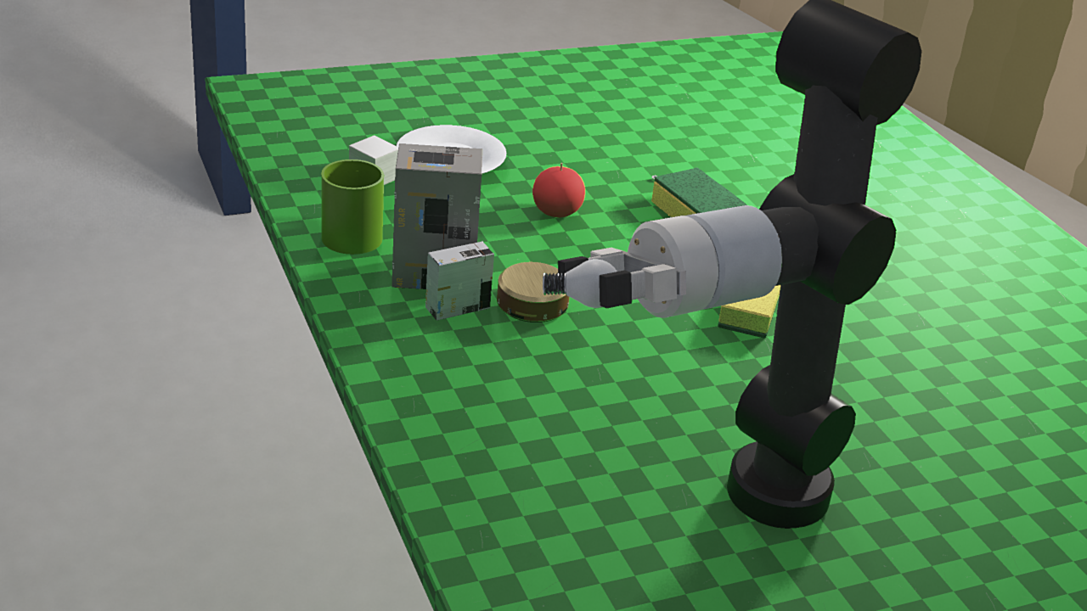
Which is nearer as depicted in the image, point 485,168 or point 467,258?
point 467,258

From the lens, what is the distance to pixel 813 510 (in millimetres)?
1379

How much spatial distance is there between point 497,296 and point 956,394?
0.535 m

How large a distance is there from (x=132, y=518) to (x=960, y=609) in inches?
69.63

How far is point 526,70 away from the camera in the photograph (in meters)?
2.244

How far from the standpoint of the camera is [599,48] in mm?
2339

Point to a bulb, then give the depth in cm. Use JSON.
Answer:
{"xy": [578, 282], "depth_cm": 102.2}

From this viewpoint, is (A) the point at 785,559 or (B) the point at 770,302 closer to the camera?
(A) the point at 785,559

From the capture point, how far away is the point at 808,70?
3.686ft

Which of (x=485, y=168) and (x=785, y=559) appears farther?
(x=485, y=168)

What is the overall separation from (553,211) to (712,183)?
224 millimetres

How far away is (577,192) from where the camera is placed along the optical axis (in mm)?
1828

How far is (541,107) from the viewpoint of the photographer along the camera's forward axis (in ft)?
7.004

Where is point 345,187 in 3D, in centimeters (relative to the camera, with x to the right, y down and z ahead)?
(-23.6, -14.0, 169.3)

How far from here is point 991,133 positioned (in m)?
4.264

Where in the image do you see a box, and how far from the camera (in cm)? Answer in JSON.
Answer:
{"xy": [459, 280], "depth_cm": 162.1}

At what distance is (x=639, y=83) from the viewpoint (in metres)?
2.237

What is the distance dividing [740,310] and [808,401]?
1.129 ft

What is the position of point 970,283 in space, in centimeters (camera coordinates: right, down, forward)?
(54.1, -2.7, 180.8)
